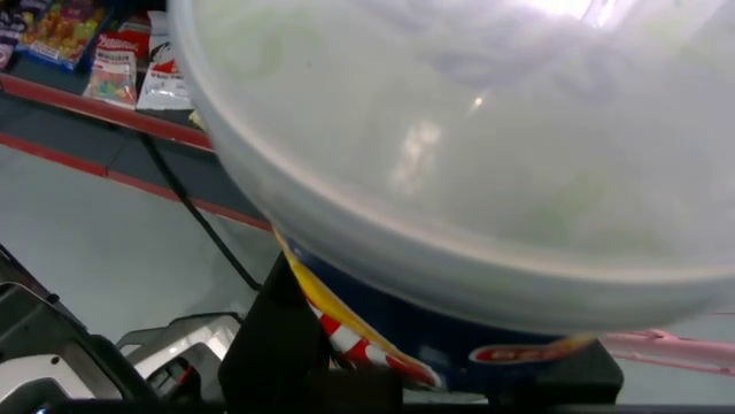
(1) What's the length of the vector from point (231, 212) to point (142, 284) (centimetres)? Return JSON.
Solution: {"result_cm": 37.8}
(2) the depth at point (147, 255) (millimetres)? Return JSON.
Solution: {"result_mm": 1216}
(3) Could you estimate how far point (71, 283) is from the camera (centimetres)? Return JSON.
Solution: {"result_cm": 120.1}
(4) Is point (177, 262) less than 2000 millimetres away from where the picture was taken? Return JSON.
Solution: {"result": true}
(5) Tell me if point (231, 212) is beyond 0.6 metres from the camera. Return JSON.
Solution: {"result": true}
